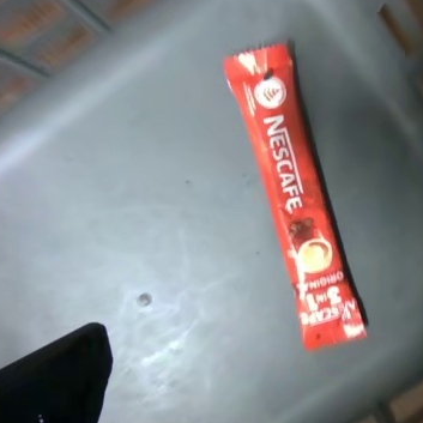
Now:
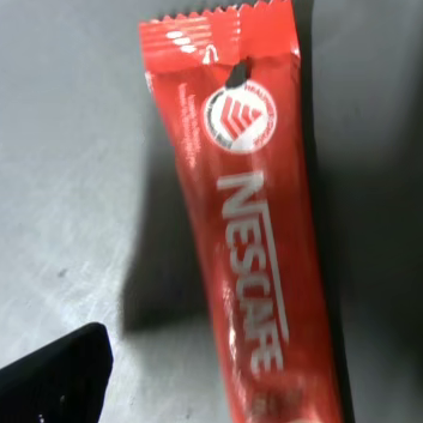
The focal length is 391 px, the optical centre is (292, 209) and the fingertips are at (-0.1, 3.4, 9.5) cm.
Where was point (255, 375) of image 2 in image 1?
[289, 211]
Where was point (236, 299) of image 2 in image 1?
[277, 172]
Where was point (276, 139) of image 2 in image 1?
[286, 100]
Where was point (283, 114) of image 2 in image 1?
[288, 89]
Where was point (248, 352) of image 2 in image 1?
[285, 199]
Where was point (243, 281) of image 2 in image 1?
[280, 163]
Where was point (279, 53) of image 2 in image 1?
[283, 64]
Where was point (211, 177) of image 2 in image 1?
[261, 119]
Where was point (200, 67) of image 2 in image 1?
[251, 74]
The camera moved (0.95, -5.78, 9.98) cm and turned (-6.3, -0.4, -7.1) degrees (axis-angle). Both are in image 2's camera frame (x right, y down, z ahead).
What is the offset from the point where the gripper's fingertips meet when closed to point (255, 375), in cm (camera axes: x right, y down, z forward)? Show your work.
In image 1: (289, 211)
Lens distortion: small
Corrected for the turn = (289, 211) rotated by (6.3, 0.4, 7.1) degrees = (294, 168)
Shift in y = 168 − 375 = -207 px
Pixels from centre = 168 − 209 = -41 px
Depth = (focal length × move down − pixels from centre × move ahead) ÷ shift = (391 × (-5.78) − (-41) × 9.98) ÷ (-207) = (-2259.98 − (-409.18)) ÷ (-207) = -1850.8 ÷ (-207) = 8.9 cm
Right of the camera = (x − centre x) × depth ÷ focal length = (255 − 292) × 8.9 ÷ 391 = -0.8 cm
Down from the camera = (y − centre y) × depth ÷ focal length = (375 − 209) × 8.9 ÷ 391 = 3.8 cm
Offset = (right, down, depth) − fingertips = (-0.8, 3.8, 8.9) − (-0.1, 3.4, 9.5) = (-0.7, 0.4, -0.6) cm
Is that point where the fingertips would close? yes
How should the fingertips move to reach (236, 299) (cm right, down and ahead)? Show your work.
In image 1: (277, 172)
Lens distortion: small
Corrected for the turn = (277, 172) rotated by (6.3, 0.4, 7.1) degrees = (287, 127)
Shift in y = 127 − 299 = -172 px
Pixels from centre = 127 − 209 = -82 px
Depth = (focal length × move down − pixels from centre × move ahead) ÷ shift = (391 × (-5.78) − (-82) × 9.98) ÷ (-172) = (-2259.98 − (-818.36)) ÷ (-172) = -1441.62 ÷ (-172) = 8.4 cm
Right of the camera = (x − centre x) × depth ÷ focal length = (236 − 292) × 8.4 ÷ 391 = -1.2 cm
Down from the camera = (y − centre y) × depth ÷ focal length = (299 − 209) × 8.4 ÷ 391 = 1.9 cm
Offset = (right, down, depth) − fingertips = (-1.2, 1.9, 8.4) − (-0.1, 3.4, 9.5) = (-1.1, -1.5, -1.1) cm
Is that point where the fingertips would close? maybe
